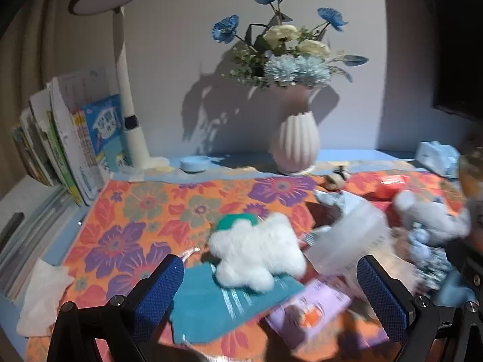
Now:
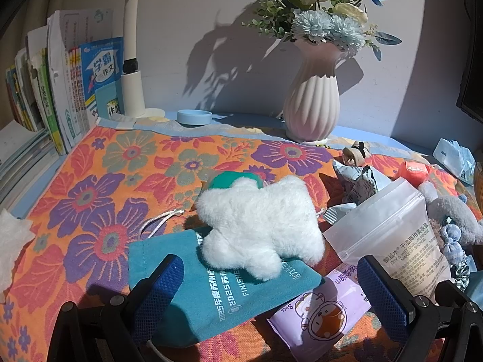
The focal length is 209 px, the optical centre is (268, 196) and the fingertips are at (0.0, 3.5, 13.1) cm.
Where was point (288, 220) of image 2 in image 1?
[274, 248]
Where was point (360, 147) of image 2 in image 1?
[340, 171]
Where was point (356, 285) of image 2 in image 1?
[333, 290]
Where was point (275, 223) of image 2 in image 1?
[265, 251]
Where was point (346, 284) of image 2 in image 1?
[324, 290]
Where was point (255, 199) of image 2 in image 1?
[250, 235]
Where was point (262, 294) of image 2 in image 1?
[261, 302]
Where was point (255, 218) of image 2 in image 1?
[251, 249]
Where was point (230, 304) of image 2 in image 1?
[239, 311]
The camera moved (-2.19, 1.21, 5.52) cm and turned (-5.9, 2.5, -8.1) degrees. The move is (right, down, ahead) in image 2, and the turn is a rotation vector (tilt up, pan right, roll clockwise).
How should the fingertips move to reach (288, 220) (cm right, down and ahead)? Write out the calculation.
Match in image 1: (274, 248)
Lens distortion: small
Without the rotation = (274, 248) rotated by (5.9, -2.5, 8.1) degrees = (259, 225)
Disparity in x = 259 − 288 = -29 px
Pixels from centre = 259 − 268 = -9 px
Depth = (focal length × move right − pixels from centre × move ahead) / disparity = (209 × (-2.19) − (-9) × 5.52) / (-29) = (-457.71 − (-49.68)) / (-29) = -408.03 / (-29) = 14.1 cm
Right of the camera = (x − centre x) × depth / focal length = (288 − 268) × 14.1 / 209 = 1.3 cm
Down from the camera = (y − centre y) × depth / focal length = (220 − 196) × 14.1 / 209 = 1.6 cm
Offset = (right, down, depth) − fingertips = (1.3, 1.6, 14.1) − (0.0, 3.5, 13.1) = (1.3, -1.9, 1.0) cm
Is that point where the fingertips would close? maybe
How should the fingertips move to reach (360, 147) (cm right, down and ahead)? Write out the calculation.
Match in image 1: (340, 171)
Lens distortion: too large to triangulate
Depth by eye ≈ 28.3 cm
Right of the camera ≈ 13.6 cm
Down from the camera ≈ -7.3 cm
Offset = (right, down, depth) − fingertips = (13.6, -7.3, 28.3) − (0.0, 3.5, 13.1) = (13.6, -10.8, 15.2) cm
Is that point where the fingertips would close? no
